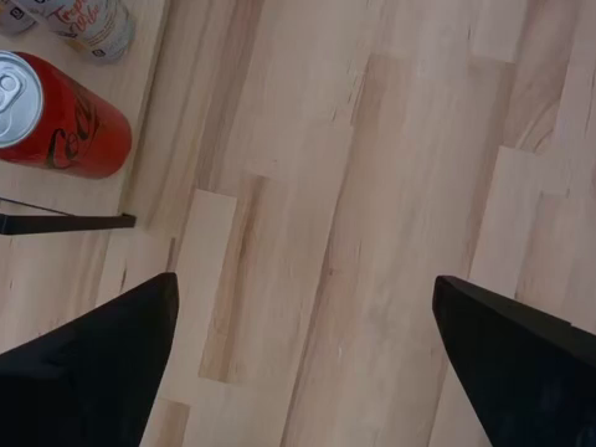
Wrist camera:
Estimate the distance that separates the point at (586, 24) and the point at (165, 291).
1. 0.140 m
2. 0.076 m
3. 0.475 m
4. 0.258 m
-> 3
please estimate depth for the point at (505, 135)
1. 0.185 m
2. 0.391 m
3. 0.826 m
4. 0.087 m
-> 2
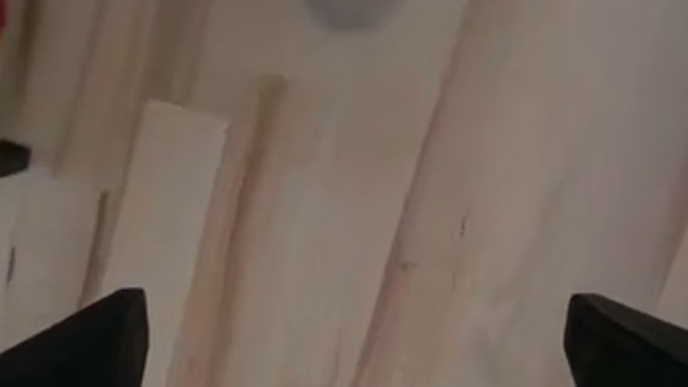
Estimate the distance that separates the point at (467, 111) and the point at (62, 41).
1. 0.367 m
2. 1.296 m
3. 0.690 m
4. 0.195 m
-> 4
please estimate depth for the point at (62, 41)
1. 0.192 m
2. 0.307 m
-> 2
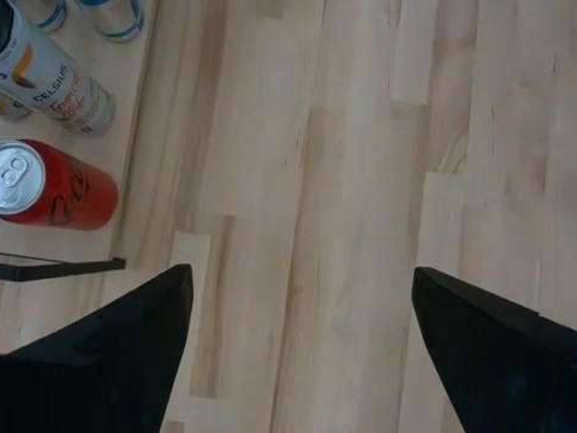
Estimate the distance that separates the point at (326, 279) and the point at (190, 241).
1. 0.276 m
2. 0.158 m
-> 2
please estimate depth for the point at (238, 51)
1. 0.458 m
2. 0.994 m
3. 0.211 m
-> 1
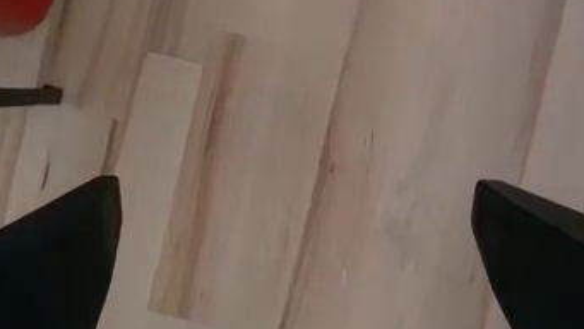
Estimate the distance that separates the point at (245, 23) and the point at (480, 119).
1. 0.351 m
2. 1.420 m
3. 0.706 m
4. 0.174 m
-> 4
please estimate depth for the point at (153, 208)
1. 0.383 m
2. 0.629 m
3. 0.234 m
4. 1.033 m
-> 1
